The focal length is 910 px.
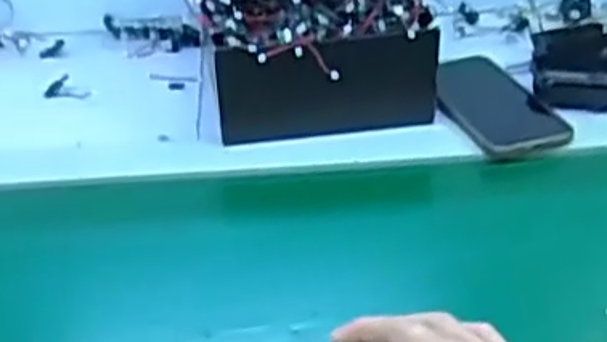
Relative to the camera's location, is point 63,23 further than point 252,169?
Yes

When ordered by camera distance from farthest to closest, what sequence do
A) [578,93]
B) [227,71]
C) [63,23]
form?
[63,23], [578,93], [227,71]

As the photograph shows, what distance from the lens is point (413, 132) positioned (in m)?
0.77

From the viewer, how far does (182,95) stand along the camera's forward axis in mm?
827

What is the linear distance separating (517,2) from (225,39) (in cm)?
37.3

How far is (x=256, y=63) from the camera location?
0.71 m

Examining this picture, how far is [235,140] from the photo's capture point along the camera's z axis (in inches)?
29.47

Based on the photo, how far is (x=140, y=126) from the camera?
31.24 inches

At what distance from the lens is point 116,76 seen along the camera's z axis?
0.86 metres

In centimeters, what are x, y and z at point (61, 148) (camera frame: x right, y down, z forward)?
(-20.4, -1.8, 77.1)

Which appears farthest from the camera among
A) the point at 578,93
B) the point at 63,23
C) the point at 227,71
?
the point at 63,23

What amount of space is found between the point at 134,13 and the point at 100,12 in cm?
3.5

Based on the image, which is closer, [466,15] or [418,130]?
[418,130]

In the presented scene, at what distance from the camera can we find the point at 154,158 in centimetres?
76.0

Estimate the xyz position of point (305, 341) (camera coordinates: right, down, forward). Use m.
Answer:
(0.001, 0.109, 0.574)

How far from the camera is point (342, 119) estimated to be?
74.2 centimetres

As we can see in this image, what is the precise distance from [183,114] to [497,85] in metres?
0.28

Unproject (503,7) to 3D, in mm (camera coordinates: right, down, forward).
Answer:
(207, -168, 968)

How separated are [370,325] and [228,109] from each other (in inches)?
11.64

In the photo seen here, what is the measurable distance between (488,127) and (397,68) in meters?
0.11

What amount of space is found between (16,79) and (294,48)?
31.5 cm

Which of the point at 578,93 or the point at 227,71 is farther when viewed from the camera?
the point at 578,93

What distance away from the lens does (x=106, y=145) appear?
771 millimetres
